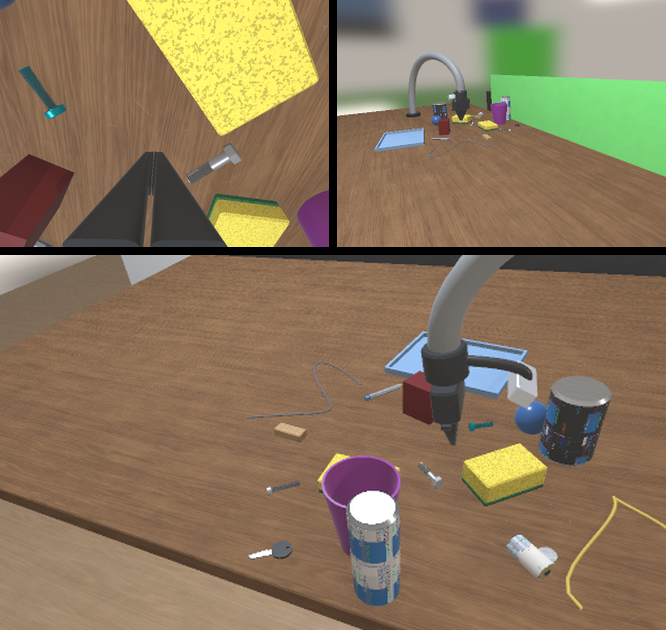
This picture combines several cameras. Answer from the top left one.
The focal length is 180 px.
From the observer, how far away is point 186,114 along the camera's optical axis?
0.14m

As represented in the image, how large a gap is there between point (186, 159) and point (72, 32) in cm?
13.3

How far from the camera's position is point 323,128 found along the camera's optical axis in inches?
5.70

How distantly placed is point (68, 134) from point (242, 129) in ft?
0.49

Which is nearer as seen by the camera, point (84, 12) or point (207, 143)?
point (84, 12)

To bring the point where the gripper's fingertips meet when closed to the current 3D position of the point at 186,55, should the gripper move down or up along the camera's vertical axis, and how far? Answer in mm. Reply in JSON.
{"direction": "up", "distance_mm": 56}

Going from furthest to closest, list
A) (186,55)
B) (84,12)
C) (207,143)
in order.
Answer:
1. (207,143)
2. (84,12)
3. (186,55)

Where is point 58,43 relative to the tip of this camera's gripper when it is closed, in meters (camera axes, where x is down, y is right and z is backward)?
(-0.077, -0.066, 0.000)

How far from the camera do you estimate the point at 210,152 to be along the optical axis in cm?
15.8

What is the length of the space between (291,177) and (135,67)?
0.17m

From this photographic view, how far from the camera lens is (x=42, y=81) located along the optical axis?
0.440 ft

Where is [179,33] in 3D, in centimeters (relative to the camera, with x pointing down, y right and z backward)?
(-4.3, 0.7, -8.5)

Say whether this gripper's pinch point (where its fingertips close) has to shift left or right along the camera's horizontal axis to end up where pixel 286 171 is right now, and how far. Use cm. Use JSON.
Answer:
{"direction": "right", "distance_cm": 12.2}

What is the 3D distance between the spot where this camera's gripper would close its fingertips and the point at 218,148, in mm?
65

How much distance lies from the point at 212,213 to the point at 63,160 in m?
0.15

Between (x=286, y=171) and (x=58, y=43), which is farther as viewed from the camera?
(x=286, y=171)

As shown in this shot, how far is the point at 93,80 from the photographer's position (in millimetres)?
133

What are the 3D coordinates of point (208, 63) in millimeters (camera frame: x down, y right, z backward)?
(-31, 22, -90)

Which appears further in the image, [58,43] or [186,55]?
[58,43]

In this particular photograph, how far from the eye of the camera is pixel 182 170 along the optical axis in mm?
168

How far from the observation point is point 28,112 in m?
0.14

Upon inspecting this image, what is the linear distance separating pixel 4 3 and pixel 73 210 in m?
0.19

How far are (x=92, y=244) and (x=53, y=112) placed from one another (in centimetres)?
9.8

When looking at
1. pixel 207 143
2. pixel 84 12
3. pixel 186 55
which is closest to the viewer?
pixel 186 55

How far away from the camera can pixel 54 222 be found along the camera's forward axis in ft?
0.67

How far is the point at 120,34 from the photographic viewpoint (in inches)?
4.67

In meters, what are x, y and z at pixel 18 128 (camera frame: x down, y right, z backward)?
(0.005, -0.126, -0.152)
